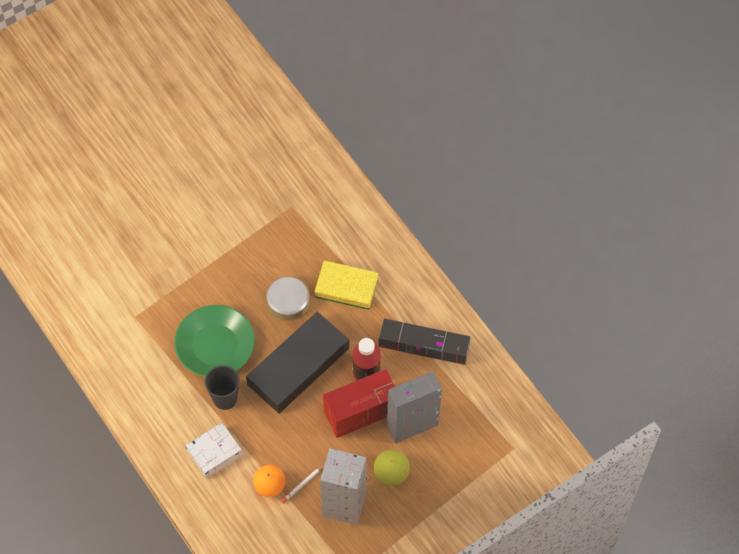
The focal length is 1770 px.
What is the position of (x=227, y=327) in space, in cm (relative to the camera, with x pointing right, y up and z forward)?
(-28.1, -9.9, 351.0)

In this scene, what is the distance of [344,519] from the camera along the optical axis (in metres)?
3.316

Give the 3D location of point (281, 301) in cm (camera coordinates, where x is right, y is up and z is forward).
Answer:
(-17.5, -4.8, 350.3)

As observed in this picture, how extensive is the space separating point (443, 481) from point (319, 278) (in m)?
0.485

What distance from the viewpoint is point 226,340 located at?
11.473ft

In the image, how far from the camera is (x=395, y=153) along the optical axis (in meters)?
4.409

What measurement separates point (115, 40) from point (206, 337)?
74.7cm

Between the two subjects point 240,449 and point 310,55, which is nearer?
point 240,449

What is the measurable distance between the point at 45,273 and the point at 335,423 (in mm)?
691

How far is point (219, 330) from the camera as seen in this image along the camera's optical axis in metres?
3.507

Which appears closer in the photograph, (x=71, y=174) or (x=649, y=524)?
(x=71, y=174)

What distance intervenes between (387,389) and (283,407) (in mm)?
212

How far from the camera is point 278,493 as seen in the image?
3328mm

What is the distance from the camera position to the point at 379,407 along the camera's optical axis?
3367mm

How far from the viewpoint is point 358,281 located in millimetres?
3532

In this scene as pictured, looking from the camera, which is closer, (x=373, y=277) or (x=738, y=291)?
(x=373, y=277)

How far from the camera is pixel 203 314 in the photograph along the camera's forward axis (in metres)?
3.510

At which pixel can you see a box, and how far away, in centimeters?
(213, 450), 336.3 centimeters
